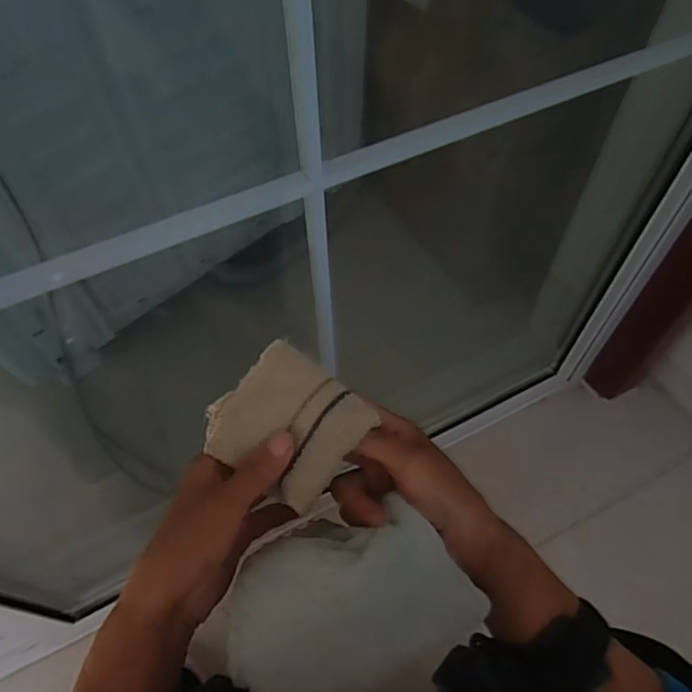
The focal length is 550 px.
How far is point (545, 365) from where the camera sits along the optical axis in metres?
0.906

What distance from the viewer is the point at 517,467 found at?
3.093ft

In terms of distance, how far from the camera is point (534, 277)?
90.8 centimetres

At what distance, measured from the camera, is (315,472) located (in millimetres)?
329

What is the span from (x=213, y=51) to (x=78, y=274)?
0.428 metres

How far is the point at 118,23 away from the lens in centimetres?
60.9

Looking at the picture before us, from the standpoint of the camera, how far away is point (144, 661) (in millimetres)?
284

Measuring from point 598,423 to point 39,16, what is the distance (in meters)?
0.922

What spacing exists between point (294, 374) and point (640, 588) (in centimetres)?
72.3

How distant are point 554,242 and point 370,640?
2.347 feet

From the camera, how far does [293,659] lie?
281 mm

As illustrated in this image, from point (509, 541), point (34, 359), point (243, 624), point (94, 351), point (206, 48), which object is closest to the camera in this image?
point (243, 624)

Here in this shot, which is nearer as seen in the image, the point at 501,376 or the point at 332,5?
the point at 332,5

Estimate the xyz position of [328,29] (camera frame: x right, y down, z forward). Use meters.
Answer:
(-0.028, -0.488, 0.853)

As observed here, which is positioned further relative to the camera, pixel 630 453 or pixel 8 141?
pixel 630 453

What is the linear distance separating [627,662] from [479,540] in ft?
0.327

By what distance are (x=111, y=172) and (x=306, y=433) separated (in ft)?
1.728

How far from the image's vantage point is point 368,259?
3.716 feet

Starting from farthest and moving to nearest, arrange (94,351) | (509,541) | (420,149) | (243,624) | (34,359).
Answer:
(94,351)
(34,359)
(420,149)
(509,541)
(243,624)

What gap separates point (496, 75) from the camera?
0.683 metres

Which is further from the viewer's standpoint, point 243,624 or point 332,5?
point 332,5

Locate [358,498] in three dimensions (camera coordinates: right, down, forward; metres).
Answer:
(0.008, 0.094, 0.341)

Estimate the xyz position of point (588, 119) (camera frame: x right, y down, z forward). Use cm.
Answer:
(31.9, -29.7, 72.5)
